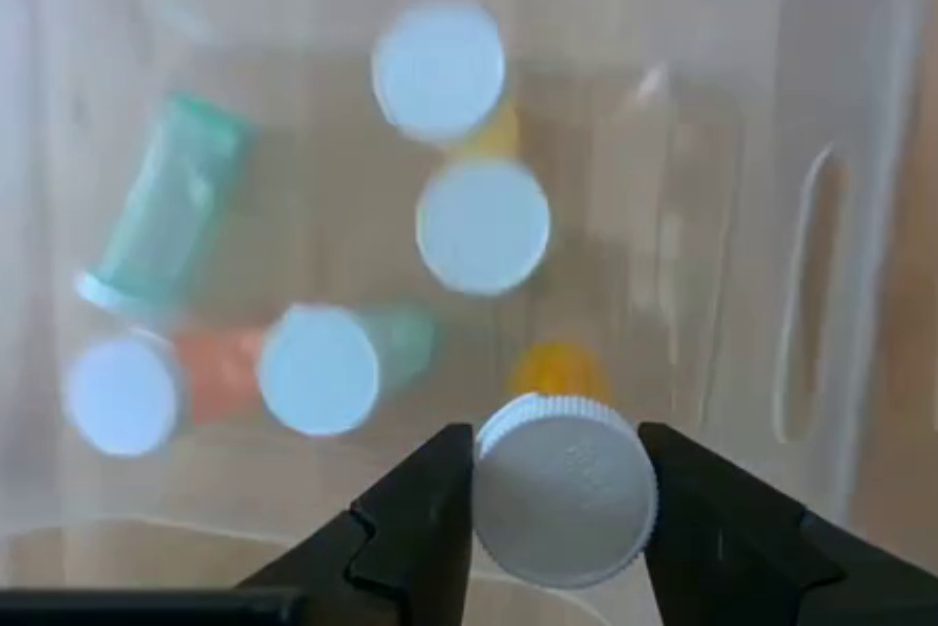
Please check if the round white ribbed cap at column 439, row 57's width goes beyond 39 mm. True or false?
False.
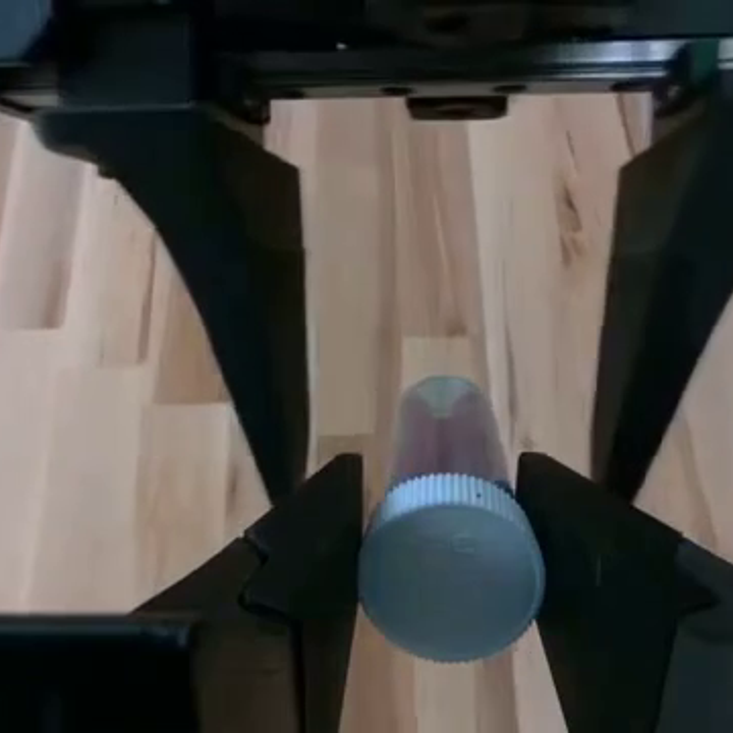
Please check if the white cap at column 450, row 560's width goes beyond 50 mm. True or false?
False.
